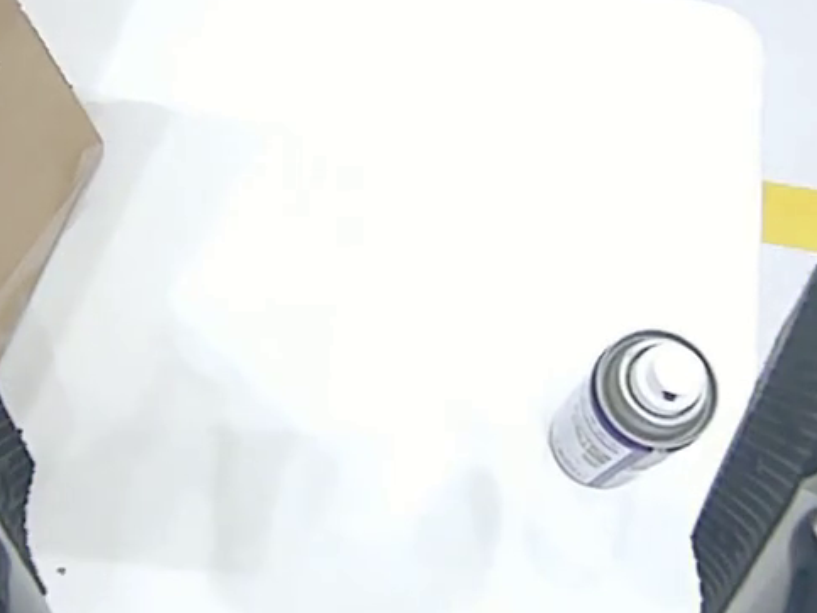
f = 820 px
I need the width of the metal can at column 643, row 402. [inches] Around 1.6 in, I'd say.
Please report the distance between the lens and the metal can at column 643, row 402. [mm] Estimated at 279 mm.
